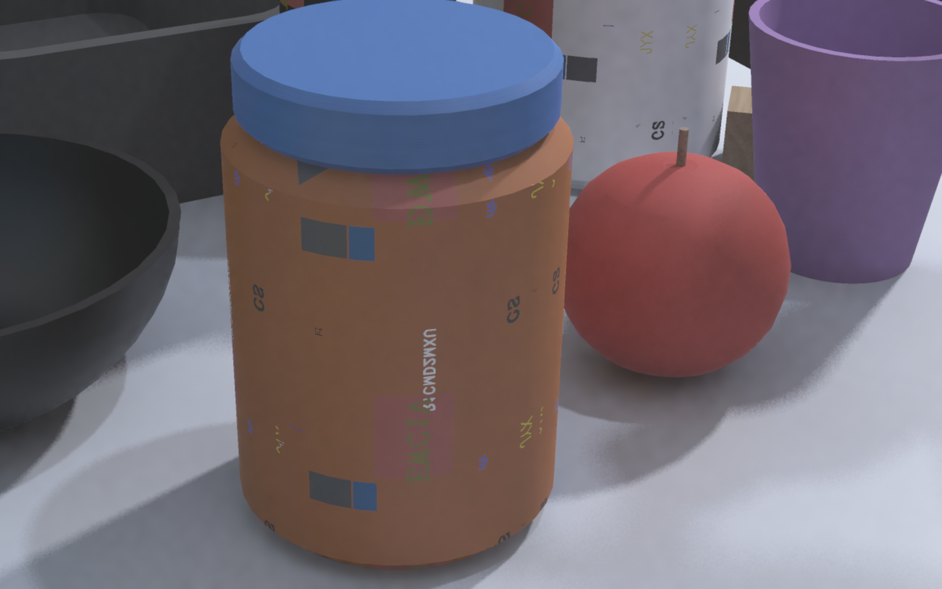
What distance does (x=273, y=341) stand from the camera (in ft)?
1.050

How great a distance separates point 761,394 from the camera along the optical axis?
0.413 m

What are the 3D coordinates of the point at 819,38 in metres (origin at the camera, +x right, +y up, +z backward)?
(0.110, 0.081, -0.489)

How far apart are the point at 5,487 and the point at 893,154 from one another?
10.21 inches

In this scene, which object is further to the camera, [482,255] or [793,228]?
[793,228]

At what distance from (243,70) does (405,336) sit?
0.062 metres

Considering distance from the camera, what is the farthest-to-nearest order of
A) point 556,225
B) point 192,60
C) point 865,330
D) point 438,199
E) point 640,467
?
point 192,60, point 865,330, point 640,467, point 556,225, point 438,199

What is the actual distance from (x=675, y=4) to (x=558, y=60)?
19.1cm

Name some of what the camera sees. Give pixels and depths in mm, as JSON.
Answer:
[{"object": "cup", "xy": [848, 129], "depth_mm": 441}]

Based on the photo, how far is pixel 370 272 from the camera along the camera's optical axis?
30.2 centimetres

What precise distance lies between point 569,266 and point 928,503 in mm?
107

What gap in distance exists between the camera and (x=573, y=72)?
503 millimetres

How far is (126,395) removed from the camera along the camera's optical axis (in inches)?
15.96

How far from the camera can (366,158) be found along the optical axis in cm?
29.4

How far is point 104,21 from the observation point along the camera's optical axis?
66.4 cm

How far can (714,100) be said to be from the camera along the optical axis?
0.529 m

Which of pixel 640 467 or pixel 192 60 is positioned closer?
pixel 640 467

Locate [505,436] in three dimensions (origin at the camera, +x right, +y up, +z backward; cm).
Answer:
(0.7, -3.1, -33.1)
